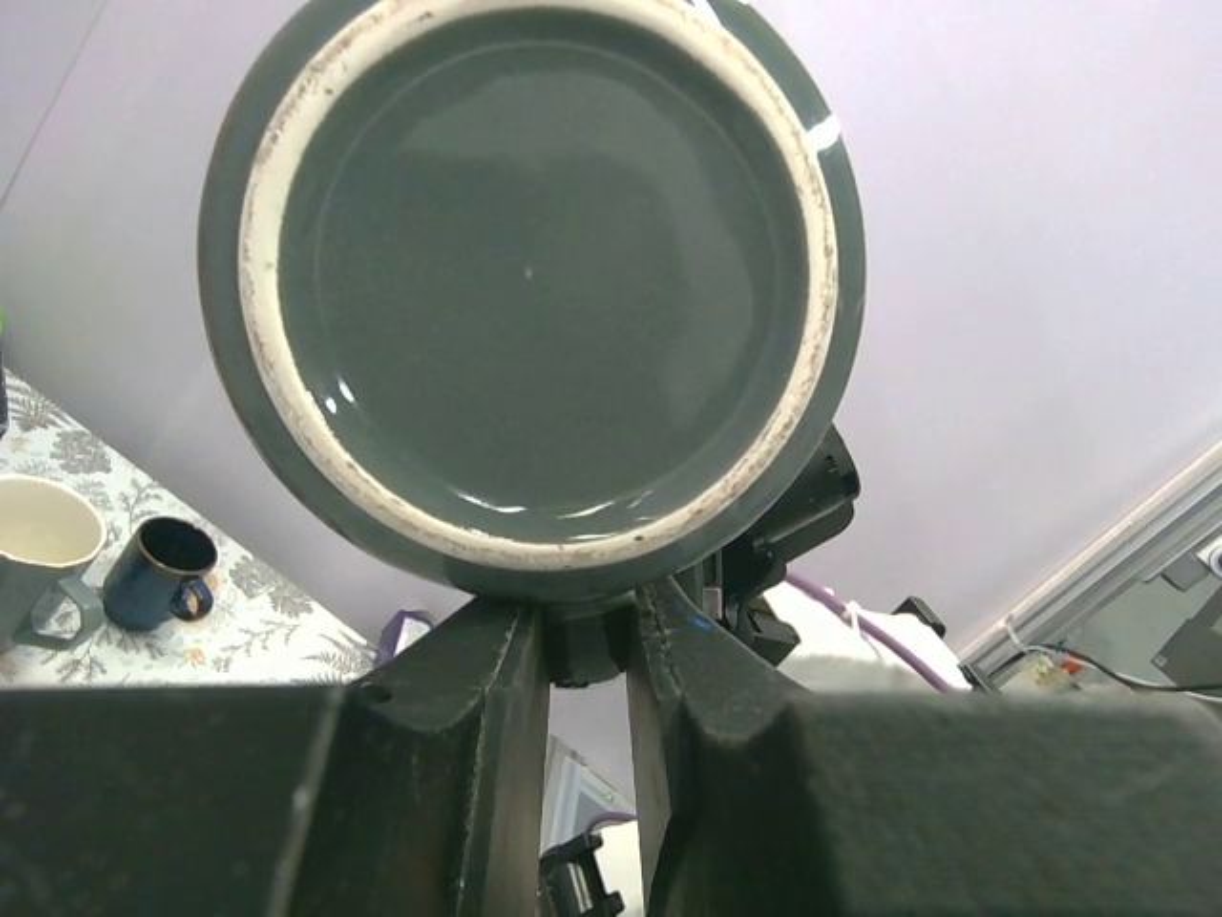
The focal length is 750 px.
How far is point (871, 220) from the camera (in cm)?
65.5
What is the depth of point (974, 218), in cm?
64.7
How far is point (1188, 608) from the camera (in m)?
0.757
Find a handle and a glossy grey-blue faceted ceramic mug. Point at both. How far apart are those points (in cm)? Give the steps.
Handle: pixel (83, 597), depth ≈ 50.9 cm
Glossy grey-blue faceted ceramic mug: pixel (531, 258), depth ≈ 9.1 cm
Gap across the image ≈ 36.4 cm
Depth gap = 50.9 - 9.1 = 41.8 cm
Total distance = √(gap across the image² + depth gap²) = √(36.4² + 41.8²) = 55.4 cm
